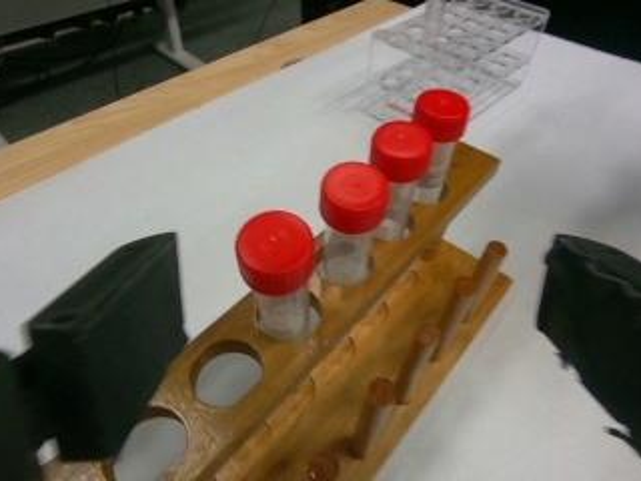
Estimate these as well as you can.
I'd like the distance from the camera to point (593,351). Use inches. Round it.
I'd estimate 3 in.
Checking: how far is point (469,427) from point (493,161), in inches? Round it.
They're about 5 in apart.
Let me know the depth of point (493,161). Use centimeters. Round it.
I'd say 22 cm.
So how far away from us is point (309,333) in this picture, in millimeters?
Close to 147 mm.
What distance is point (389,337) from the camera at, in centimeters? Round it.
About 23 cm from the camera.
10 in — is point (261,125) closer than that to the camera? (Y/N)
N
